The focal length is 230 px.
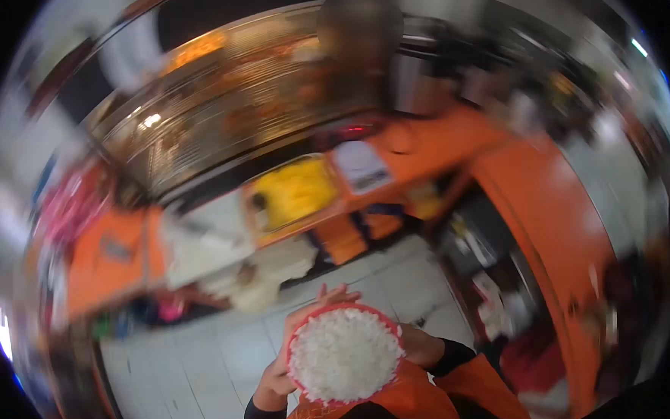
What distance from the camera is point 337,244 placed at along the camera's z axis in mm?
1131

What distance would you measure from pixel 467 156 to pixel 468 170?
5.8 cm

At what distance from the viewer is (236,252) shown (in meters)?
0.647

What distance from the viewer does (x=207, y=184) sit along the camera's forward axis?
0.732 m

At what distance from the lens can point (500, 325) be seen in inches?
40.75

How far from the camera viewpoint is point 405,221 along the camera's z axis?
4.205 ft

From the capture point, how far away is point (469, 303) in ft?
3.869

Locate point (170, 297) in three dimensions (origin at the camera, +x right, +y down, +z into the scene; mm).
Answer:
(-1034, 546, 1114)

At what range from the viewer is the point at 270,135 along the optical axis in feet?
2.349

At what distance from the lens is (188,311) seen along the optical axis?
3.839ft

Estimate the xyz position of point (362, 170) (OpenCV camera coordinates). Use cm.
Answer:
(9.0, -12.5, 74.6)

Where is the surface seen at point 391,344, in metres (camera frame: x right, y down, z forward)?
(0.044, 0.104, 0.154)

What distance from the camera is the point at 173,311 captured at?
45.33 inches
